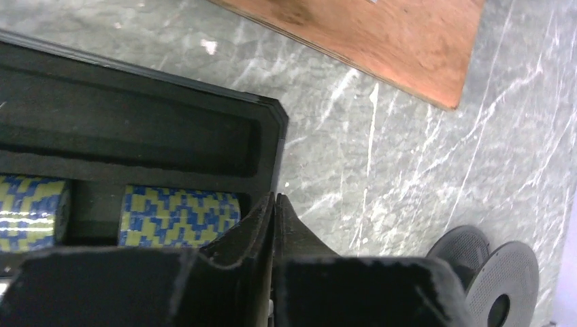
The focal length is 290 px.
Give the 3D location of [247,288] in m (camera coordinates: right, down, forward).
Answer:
(-0.009, 0.027, 0.064)

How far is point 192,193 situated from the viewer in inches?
7.14

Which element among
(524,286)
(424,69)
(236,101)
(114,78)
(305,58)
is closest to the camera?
(114,78)

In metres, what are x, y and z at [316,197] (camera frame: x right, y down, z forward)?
(0.029, 0.033, 0.298)

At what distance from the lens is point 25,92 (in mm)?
159

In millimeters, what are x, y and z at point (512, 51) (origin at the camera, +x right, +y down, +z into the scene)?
(334, -169, 431)

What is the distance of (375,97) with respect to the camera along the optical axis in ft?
1.04

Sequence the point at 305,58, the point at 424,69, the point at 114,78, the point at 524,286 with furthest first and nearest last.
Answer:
the point at 524,286, the point at 424,69, the point at 305,58, the point at 114,78

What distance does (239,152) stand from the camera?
22.1 centimetres

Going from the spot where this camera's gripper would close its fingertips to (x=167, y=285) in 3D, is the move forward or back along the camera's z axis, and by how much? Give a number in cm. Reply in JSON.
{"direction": "back", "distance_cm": 11.7}

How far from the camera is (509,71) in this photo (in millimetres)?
434

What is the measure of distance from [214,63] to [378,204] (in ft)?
0.77

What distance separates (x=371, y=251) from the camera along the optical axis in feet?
1.14

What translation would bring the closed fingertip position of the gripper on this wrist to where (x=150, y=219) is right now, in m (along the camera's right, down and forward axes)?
(-0.070, 0.012, 0.012)

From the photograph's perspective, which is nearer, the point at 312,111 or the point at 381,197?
the point at 312,111

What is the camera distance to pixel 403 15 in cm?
30.3

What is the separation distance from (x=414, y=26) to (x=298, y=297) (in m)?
0.35

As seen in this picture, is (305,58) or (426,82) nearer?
(305,58)

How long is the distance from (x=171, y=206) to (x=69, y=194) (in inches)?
2.27

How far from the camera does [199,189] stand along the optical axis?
18.8 centimetres

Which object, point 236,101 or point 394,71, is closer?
point 236,101

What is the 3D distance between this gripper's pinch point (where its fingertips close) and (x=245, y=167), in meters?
0.08

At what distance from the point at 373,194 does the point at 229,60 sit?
210 mm

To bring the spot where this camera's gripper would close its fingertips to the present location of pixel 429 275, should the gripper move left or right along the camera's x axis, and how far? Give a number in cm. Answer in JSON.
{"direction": "right", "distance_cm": 2.2}

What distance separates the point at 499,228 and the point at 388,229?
0.874 feet

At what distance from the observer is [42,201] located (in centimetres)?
14.0

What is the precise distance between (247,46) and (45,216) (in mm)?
181
